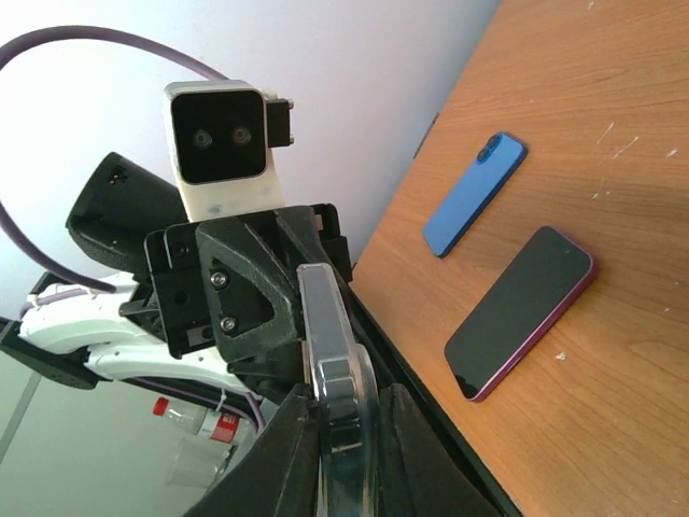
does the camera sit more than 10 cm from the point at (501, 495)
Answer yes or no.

yes

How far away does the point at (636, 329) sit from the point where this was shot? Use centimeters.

Looks like 25.2 cm.

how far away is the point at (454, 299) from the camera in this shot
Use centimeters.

Estimated at 42.1 cm.

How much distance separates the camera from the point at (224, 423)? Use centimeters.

Looks like 76.9 cm.

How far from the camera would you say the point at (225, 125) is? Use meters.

It's roughly 0.193 m from the lens.

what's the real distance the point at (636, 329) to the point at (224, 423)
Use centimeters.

My estimate is 70.2 cm.

